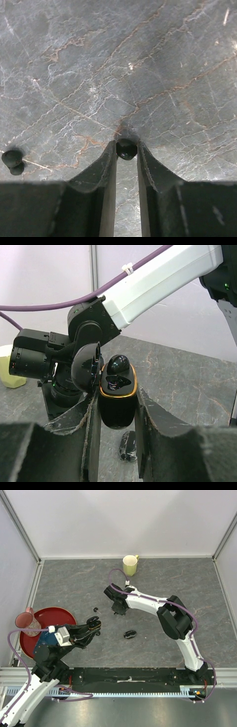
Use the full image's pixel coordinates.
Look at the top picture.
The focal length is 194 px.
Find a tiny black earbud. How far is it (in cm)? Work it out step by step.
Location: (127, 148)
Edge pixels: (126, 138), (126, 160)
Size in pixels = 160 - 138 = 22 px
Real size ~ 1.7 cm
Depth = focal length * real size / size in pixels = 194 * 1.7 / 22 = 15.0 cm
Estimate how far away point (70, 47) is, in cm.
13.2
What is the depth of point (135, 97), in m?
0.137
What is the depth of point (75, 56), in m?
0.134
